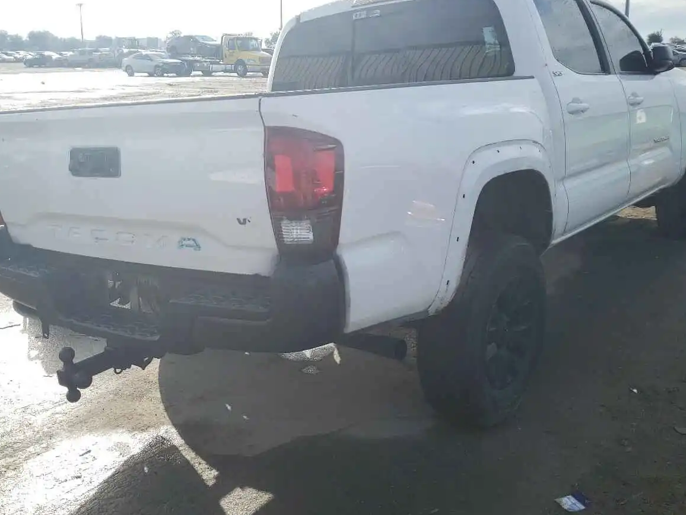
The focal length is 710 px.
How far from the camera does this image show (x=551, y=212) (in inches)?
150

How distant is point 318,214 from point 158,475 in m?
1.47

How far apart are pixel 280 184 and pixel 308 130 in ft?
0.69

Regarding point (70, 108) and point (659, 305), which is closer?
point (70, 108)

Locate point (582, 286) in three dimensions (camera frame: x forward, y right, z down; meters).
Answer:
(5.53, 1.82, 0.21)

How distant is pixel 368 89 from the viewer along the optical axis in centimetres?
267

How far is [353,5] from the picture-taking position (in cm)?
455

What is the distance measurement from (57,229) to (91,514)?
1221 mm

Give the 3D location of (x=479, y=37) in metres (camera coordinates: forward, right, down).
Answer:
(4.07, 0.78, -1.26)

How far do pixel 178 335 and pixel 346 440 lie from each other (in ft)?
3.71

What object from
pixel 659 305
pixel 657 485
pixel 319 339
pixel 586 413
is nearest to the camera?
pixel 319 339

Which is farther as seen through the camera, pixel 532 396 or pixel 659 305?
pixel 659 305

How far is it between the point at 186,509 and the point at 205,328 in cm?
81

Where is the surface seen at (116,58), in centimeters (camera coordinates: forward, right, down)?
(5828, -1899, -1662)

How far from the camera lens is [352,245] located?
2596 mm

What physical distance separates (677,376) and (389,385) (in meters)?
1.57

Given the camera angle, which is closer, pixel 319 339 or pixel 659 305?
pixel 319 339

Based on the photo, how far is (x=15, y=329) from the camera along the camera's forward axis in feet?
15.7

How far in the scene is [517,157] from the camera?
3.36m

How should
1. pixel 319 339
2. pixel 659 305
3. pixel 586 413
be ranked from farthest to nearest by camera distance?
pixel 659 305, pixel 586 413, pixel 319 339

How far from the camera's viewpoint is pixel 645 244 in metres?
6.52

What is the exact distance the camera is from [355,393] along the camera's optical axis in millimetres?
3894

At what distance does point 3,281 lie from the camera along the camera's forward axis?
10.6 ft
